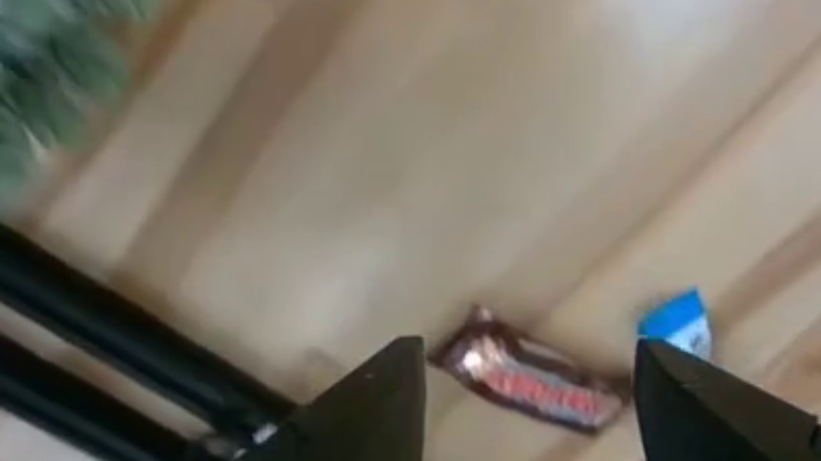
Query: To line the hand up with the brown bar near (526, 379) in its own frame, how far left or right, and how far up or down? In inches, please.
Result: right by 0.5 in and down by 3.9 in
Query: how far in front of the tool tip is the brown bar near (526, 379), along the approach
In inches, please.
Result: 6.4 in
